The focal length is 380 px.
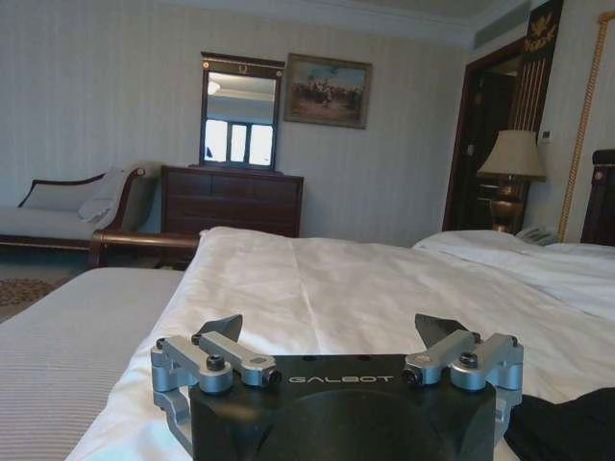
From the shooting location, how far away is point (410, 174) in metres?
3.81

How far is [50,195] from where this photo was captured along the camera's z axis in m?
3.25

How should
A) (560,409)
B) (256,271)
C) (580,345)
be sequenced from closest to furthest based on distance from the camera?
(560,409), (580,345), (256,271)

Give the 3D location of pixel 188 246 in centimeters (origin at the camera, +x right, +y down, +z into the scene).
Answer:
(-54.2, 4.7, 169.9)

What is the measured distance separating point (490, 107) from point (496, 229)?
1.57 meters

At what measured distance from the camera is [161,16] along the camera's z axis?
128.46 inches

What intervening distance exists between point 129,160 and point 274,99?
1.43 meters

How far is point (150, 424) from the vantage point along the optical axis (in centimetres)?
41.6

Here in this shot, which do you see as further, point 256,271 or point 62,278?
point 62,278

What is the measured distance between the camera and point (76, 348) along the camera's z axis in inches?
35.73

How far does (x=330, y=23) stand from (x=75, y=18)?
219.0 centimetres

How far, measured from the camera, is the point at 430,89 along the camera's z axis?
3.71 metres

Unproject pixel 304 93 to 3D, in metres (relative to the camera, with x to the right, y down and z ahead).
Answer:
(-0.052, -1.325, 3.525)

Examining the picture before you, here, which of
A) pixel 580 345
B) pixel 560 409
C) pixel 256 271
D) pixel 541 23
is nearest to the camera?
pixel 560 409

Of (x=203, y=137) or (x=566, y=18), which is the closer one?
(x=566, y=18)

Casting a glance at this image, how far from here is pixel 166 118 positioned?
3.40 metres

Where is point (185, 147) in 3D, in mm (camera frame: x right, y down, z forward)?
(-1133, -810, 3463)

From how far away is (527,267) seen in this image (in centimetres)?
125.2

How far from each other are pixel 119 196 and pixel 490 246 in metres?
2.48

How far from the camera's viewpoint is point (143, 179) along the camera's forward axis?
290.3cm

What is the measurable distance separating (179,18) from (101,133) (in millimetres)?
1215

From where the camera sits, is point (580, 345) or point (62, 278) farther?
point (62, 278)

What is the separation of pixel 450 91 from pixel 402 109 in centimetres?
52.8
